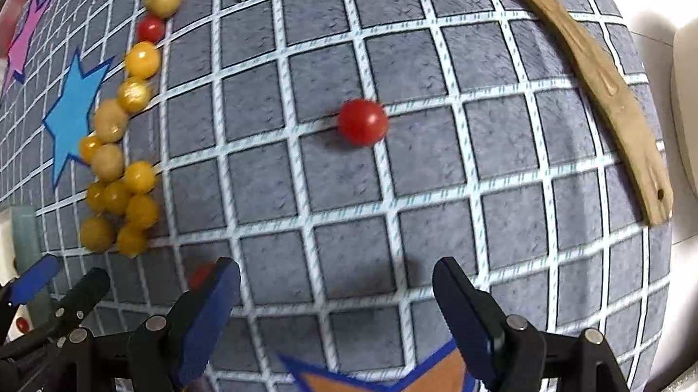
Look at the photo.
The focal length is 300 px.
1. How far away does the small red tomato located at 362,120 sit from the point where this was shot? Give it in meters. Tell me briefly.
Its depth is about 0.121 m.
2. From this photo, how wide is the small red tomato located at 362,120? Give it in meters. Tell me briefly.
Around 0.021 m, I'd say.
